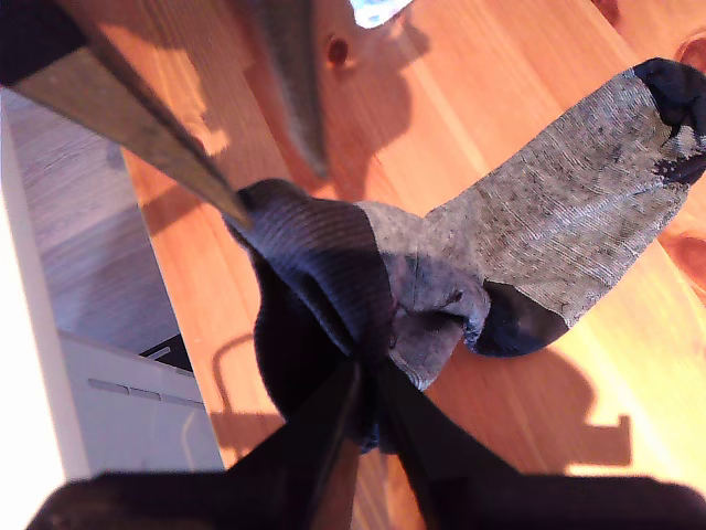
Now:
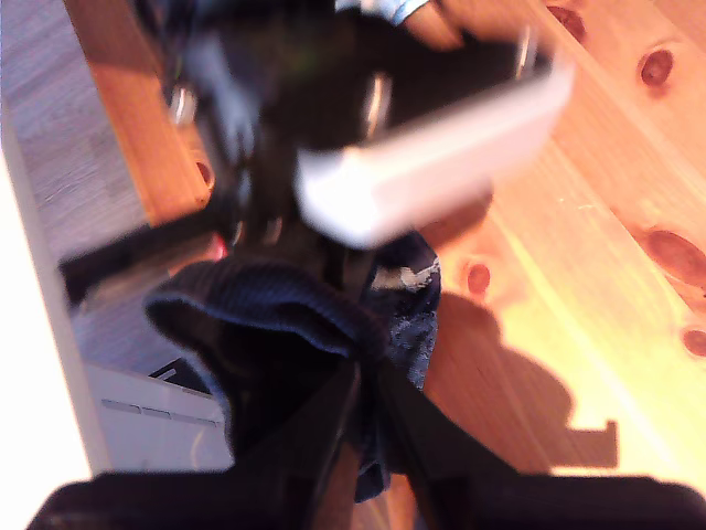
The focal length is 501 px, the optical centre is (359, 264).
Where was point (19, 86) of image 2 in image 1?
hidden
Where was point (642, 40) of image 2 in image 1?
[681, 27]
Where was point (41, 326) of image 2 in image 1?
[17, 303]
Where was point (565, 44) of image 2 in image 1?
[597, 27]
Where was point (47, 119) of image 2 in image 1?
hidden
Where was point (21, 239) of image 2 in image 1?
[2, 209]
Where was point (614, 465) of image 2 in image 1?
hidden
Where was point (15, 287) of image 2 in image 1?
out of view
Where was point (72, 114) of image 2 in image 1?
hidden
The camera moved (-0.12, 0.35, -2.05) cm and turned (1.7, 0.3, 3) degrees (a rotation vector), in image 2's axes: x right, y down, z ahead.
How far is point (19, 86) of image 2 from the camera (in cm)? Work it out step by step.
Match in image 1: hidden, so can't triangulate
Estimated depth ≈ 143.0 cm
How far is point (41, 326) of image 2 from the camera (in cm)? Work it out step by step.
Match in image 1: (17, 303)
Lens distortion: small
Without the rotation = (17, 303) rotated by (-1.7, -0.3, -3) degrees = (15, 336)
Disparity in x = 15 - 41 = -26 px
Pixels from centre = 15 - 359 = -344 px
Depth = (focal length × move right - pixels from centre × move ahead) / disparity = (501 × (-0.12) - (-344) × (-2.05)) / (-26) = (-60.12 - 705.2) / (-26) = -765.32 / (-26) = 29.4 cm
